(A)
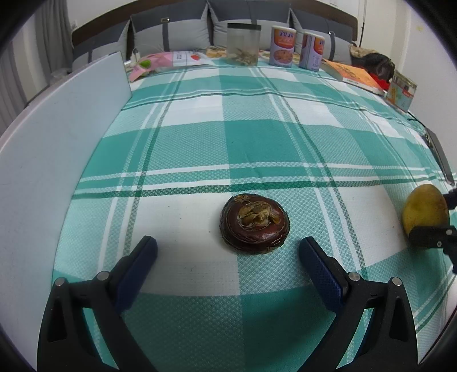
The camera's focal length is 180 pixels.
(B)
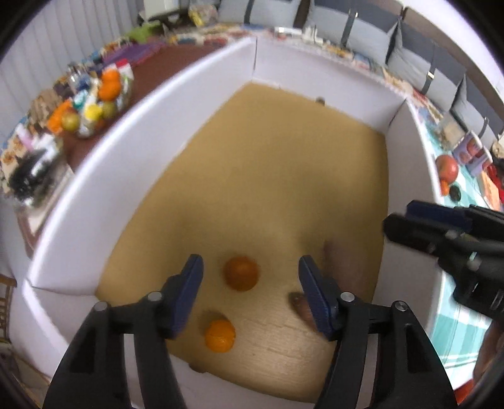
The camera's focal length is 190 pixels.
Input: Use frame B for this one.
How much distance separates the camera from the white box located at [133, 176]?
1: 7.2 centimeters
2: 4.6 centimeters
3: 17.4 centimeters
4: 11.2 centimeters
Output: 3: 17.4 centimeters
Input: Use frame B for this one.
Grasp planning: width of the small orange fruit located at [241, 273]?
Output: 3.5 centimeters
